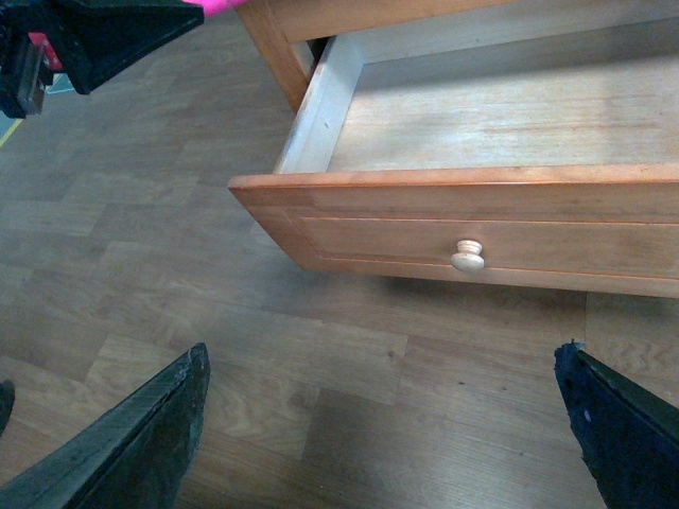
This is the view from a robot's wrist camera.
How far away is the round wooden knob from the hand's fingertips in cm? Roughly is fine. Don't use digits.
Twenty-three centimetres

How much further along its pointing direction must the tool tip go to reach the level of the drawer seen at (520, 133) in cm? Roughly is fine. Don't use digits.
Thirty-three centimetres

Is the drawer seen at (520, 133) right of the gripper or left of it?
Right

